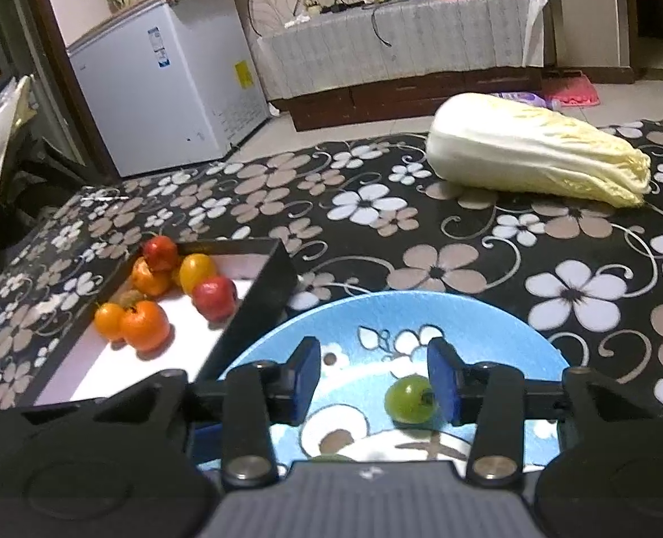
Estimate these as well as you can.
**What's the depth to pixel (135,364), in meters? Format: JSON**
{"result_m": 0.318}

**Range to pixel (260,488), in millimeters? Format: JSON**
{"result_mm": 56}

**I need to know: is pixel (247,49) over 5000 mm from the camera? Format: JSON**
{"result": false}

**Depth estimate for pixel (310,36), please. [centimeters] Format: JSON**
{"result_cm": 159.8}

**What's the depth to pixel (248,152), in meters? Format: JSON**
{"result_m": 1.970}

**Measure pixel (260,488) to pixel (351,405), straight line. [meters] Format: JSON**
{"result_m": 0.186}

